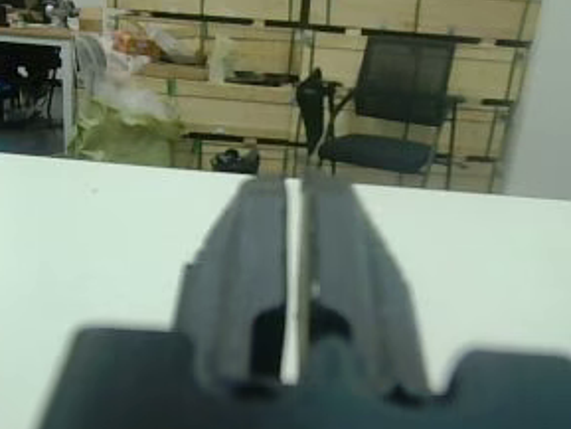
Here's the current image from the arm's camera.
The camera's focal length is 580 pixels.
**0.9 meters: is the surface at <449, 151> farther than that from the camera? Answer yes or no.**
Yes

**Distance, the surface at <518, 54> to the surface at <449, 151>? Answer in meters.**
~0.43 meters

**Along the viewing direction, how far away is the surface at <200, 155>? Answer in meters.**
~2.33 meters

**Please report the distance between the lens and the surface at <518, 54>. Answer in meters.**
~2.21 meters

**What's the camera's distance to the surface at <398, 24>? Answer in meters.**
~2.30 meters

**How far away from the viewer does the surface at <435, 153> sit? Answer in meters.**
~2.22 meters

